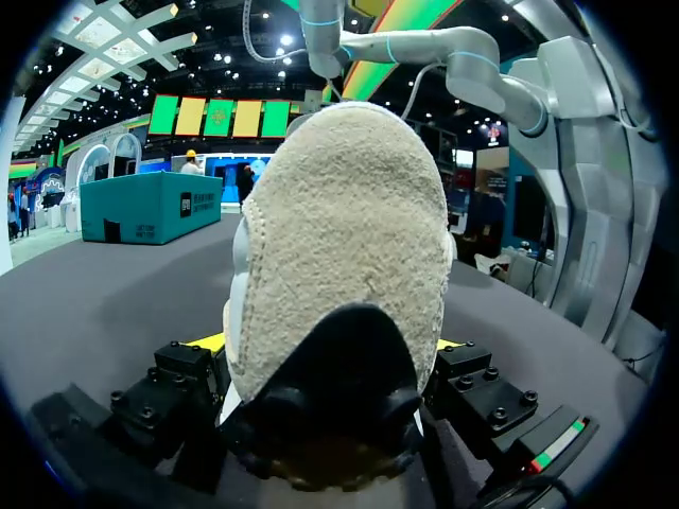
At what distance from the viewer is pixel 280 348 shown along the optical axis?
0.178 feet

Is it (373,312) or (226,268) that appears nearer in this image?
(373,312)

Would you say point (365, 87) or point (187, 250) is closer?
point (187, 250)

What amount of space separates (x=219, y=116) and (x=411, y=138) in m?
5.924

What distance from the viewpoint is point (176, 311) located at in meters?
0.157

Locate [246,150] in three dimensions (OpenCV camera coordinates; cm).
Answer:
(-195.2, -236.5, 446.5)

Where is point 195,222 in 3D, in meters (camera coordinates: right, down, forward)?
(-0.341, -0.079, 0.483)

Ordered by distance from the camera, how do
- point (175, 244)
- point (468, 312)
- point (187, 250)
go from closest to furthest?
point (468, 312) < point (187, 250) < point (175, 244)

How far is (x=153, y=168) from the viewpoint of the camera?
399.3cm

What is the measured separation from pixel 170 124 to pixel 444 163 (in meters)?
5.967

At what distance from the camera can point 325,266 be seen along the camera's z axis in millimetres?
57

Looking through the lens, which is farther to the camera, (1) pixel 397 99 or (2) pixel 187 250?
(1) pixel 397 99

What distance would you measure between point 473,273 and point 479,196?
15.034 feet

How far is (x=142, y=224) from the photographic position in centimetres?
31.6

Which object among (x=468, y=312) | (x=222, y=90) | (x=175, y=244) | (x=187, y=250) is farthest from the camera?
(x=222, y=90)

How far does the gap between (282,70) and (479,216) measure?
5388mm

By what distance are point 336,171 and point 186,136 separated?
6.085 m

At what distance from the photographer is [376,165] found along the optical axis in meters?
0.060

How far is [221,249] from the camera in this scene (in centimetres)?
35.1

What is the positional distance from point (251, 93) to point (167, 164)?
270.7cm

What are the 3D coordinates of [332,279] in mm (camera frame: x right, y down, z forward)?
(0, 6, 57)

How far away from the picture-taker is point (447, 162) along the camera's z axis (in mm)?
2330

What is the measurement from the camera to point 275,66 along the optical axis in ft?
11.913
